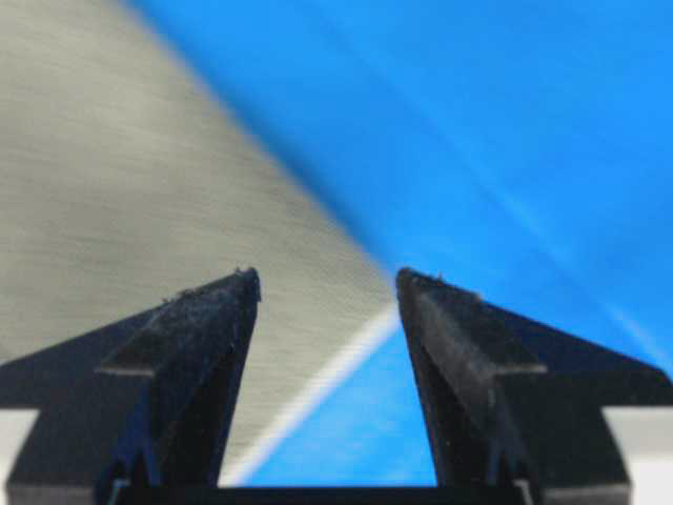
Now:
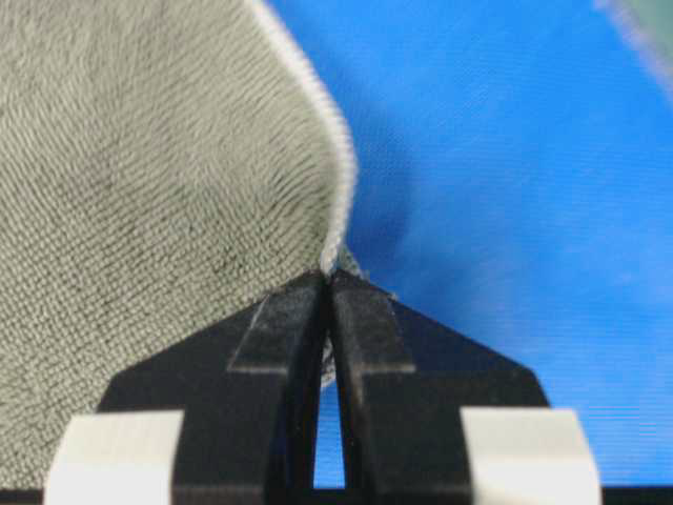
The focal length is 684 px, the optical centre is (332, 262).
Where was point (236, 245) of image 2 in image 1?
out of view
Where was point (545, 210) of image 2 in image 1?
out of view
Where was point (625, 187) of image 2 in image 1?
out of view
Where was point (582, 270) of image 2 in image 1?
out of view
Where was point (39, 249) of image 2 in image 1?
out of view
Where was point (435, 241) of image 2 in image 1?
out of view
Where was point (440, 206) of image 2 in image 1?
out of view
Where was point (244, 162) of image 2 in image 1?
out of view
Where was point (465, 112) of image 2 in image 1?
out of view
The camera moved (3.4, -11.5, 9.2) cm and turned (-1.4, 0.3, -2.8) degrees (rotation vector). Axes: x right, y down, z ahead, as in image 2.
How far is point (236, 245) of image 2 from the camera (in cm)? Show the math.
Same point in image 1: out of view, so can't triangulate
Depth by eye: about 17.9 cm
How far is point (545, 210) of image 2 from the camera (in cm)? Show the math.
Same point in image 1: out of view, so can't triangulate
Depth by eye: about 18.6 cm
